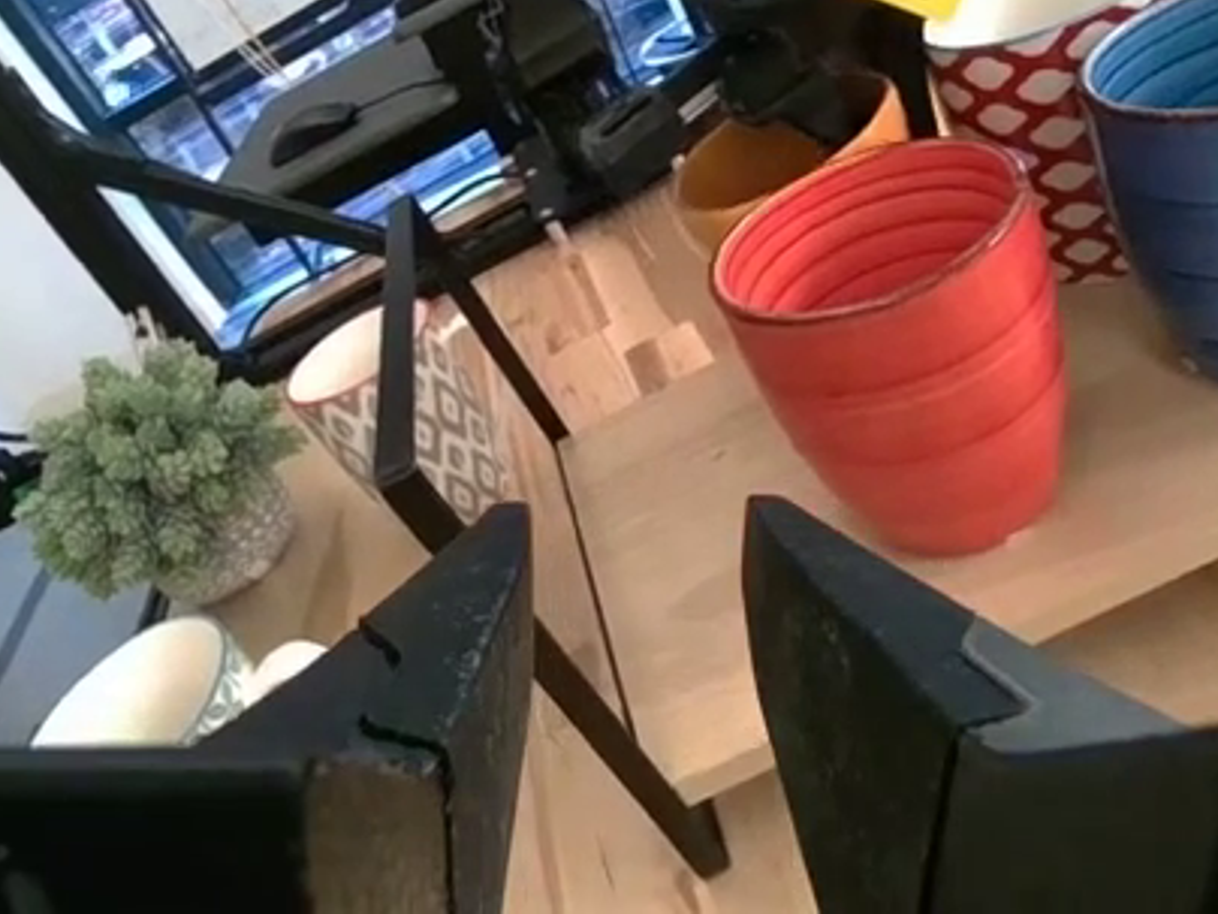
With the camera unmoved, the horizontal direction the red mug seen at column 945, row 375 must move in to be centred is left.
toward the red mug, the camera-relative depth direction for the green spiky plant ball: closer
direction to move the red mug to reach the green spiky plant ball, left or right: left
